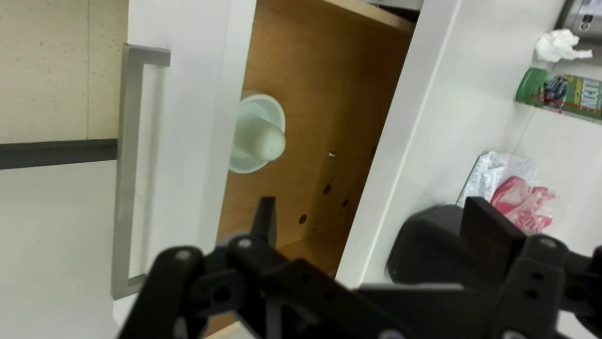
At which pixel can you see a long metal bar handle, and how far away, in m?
[127,165], 0.284 m

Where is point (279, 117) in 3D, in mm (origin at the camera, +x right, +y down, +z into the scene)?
(-31, -67, 432)

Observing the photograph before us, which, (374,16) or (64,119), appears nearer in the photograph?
(374,16)

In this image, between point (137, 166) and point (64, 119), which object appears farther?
point (64, 119)

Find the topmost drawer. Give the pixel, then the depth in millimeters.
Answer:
[301,60], 447 millimeters

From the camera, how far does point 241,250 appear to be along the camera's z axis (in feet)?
0.363

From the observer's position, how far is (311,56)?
18.02 inches

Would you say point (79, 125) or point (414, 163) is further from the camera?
point (79, 125)

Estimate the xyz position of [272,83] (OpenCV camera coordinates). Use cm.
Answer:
(-3.9, -10.8, 42.8)

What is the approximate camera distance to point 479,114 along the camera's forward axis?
53.8 centimetres

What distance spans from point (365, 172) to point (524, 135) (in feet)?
1.484

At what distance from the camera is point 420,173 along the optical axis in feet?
1.501

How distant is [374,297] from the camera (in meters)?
0.091

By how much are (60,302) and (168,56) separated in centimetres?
47.6

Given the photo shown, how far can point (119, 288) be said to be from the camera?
0.326 m

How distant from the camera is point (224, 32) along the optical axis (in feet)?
0.728

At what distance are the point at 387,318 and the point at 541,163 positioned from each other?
933mm

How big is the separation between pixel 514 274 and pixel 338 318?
5.3 cm

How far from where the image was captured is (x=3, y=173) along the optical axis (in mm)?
809
